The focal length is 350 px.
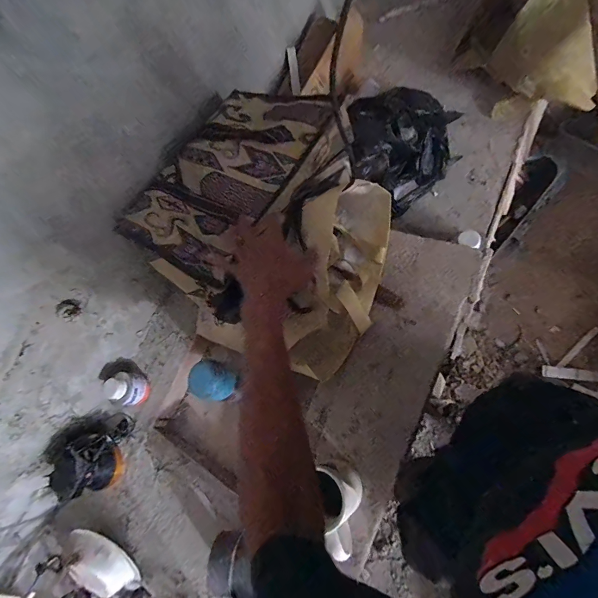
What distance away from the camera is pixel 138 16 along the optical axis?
62.3cm

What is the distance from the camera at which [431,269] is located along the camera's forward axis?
62.6cm

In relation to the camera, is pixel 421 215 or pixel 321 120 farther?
pixel 421 215

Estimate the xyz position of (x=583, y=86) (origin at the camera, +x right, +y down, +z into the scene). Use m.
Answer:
(0.619, -0.463, 0.762)

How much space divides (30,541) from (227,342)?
0.587m

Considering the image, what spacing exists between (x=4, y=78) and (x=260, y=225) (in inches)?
15.57

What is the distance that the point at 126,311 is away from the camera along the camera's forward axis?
2.438 ft

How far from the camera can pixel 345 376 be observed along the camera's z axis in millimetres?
607

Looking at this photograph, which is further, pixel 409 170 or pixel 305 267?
pixel 409 170

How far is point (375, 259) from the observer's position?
0.651 m

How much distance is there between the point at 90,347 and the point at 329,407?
491mm

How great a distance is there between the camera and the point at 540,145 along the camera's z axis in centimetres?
132.6

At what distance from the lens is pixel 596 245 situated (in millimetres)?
1252

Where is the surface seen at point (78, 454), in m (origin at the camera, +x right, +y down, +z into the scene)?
(-0.422, 0.297, 0.671)

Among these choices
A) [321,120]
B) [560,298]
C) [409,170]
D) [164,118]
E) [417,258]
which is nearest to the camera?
[321,120]

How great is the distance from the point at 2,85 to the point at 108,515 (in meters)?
0.751

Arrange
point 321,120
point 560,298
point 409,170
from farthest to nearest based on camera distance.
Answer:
point 560,298 > point 409,170 > point 321,120

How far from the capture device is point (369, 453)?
579mm

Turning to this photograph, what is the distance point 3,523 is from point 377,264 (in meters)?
0.858

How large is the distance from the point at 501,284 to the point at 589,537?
1268 mm

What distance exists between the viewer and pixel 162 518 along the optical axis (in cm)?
67.0

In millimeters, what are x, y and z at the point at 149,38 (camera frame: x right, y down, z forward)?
(-277, -481, 647)

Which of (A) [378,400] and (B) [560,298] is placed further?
(B) [560,298]
